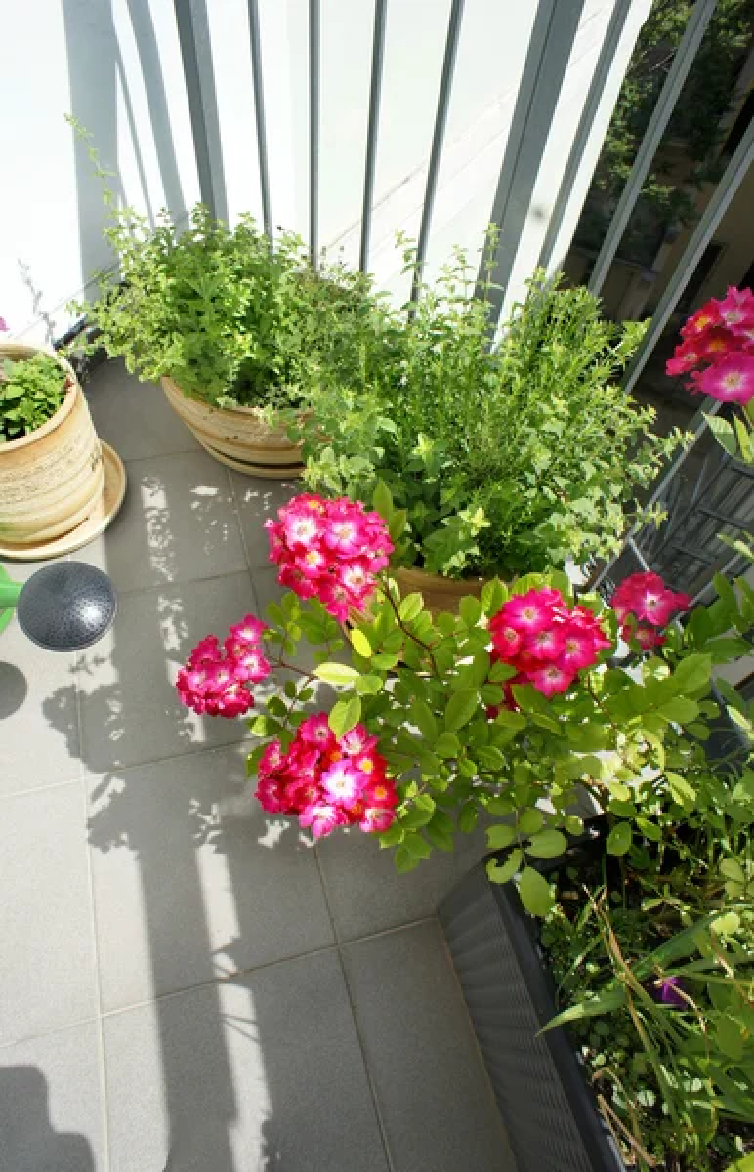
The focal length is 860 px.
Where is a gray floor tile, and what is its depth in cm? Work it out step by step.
Pixel: (196, 878)
Edges: (124, 772), (254, 965)
Span in the image = √((254 − 124)² + (965 − 772)²) = 233 px
Real span ≈ 29.3 cm
Depth = focal length × real span ÷ span in the image = 860 × 29.3 ÷ 233 = 108.1 cm
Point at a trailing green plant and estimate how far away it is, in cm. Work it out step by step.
Pixel: (491, 428)
Edges: (311, 405), (674, 448)
Span in the image = √((674 − 311)² + (448 − 405)²) = 366 px
Real span ≈ 41.8 cm
Depth = focal length × real span ÷ span in the image = 860 × 41.8 ÷ 366 = 98.2 cm
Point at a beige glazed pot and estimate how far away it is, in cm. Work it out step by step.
Pixel: (237, 436)
Edges: (163, 389), (301, 471)
Span in the image = √((301 − 163)² + (471 − 389)²) = 161 px
Real span ≈ 24.2 cm
Depth = focal length × real span ÷ span in the image = 860 × 24.2 ÷ 161 = 129.3 cm
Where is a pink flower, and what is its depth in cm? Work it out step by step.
Pixel: (329, 551)
Edges: (278, 512), (374, 586)
Span in the image = √((374 − 278)² + (586 − 512)²) = 121 px
Real span ≈ 11.2 cm
Depth = focal length × real span ÷ span in the image = 860 × 11.2 ÷ 121 = 79.6 cm
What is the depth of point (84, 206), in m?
1.42
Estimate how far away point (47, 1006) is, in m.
0.99
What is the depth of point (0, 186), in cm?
126.4
